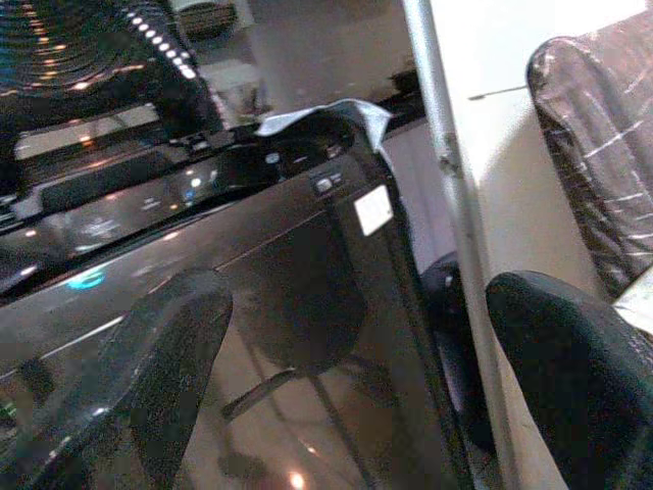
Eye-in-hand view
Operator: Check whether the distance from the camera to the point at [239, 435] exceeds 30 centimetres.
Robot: yes
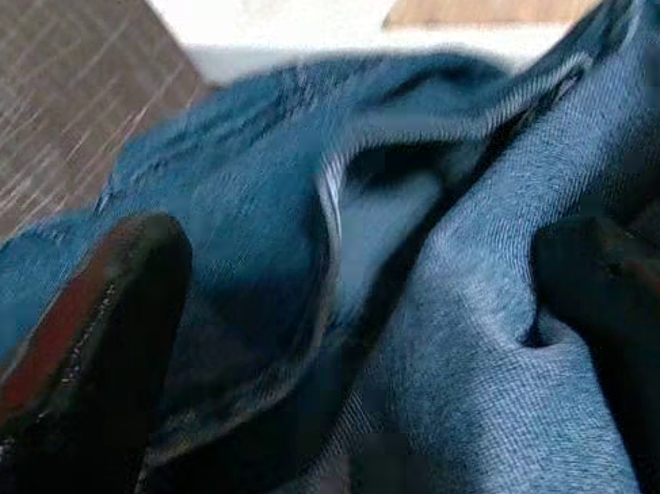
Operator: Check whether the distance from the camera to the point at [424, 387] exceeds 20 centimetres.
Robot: no
